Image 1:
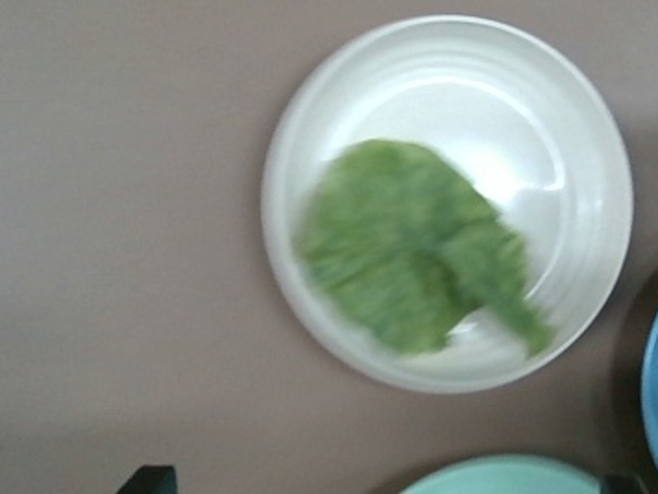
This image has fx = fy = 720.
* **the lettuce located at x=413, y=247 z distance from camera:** 385 mm
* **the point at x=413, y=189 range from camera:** 385 mm
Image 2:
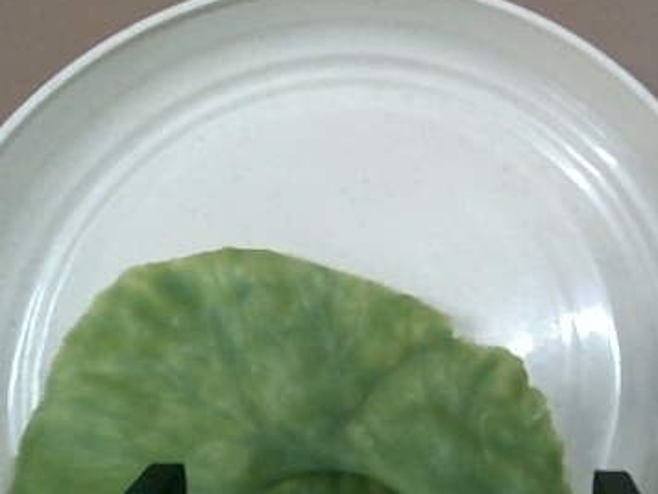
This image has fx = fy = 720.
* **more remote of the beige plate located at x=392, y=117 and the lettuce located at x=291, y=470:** the beige plate
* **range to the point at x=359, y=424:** 164 mm
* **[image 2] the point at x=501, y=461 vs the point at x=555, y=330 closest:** the point at x=501, y=461
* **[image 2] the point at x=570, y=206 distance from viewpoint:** 185 mm
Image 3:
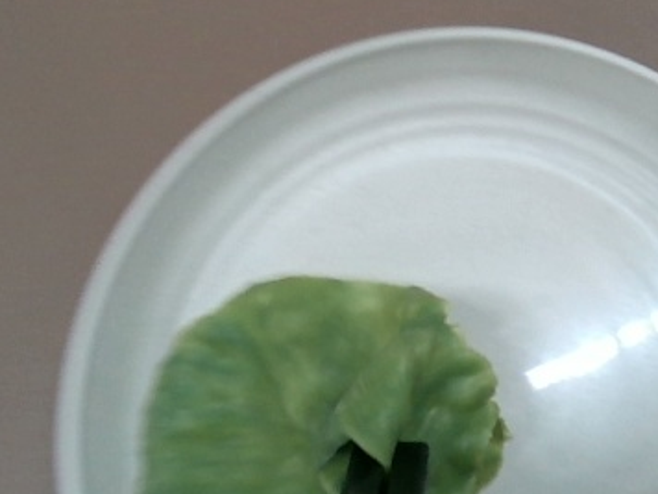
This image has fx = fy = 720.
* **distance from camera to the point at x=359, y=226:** 211 mm
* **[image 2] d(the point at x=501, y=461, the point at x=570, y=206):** 71 mm
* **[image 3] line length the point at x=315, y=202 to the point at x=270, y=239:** 17 mm
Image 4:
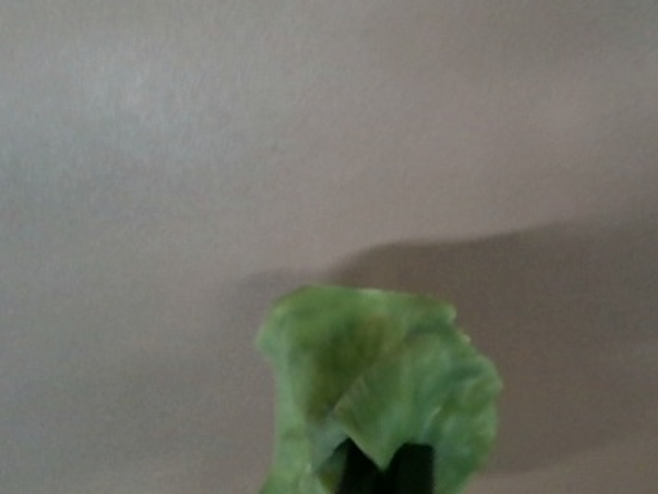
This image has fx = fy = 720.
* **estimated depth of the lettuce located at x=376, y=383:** 151 mm
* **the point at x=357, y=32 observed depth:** 215 mm
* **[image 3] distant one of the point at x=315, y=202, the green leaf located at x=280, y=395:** the point at x=315, y=202
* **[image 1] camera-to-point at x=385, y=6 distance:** 394 mm
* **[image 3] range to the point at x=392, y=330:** 163 mm
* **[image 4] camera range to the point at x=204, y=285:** 244 mm
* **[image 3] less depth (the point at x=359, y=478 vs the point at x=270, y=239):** the point at x=359, y=478
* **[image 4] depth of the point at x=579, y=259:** 221 mm
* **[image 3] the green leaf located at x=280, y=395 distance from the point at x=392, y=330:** 29 mm
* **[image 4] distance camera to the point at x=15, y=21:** 232 mm
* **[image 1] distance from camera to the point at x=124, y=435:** 384 mm
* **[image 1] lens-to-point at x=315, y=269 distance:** 376 mm
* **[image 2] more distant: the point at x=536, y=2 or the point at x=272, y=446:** the point at x=536, y=2
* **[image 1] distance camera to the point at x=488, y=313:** 389 mm
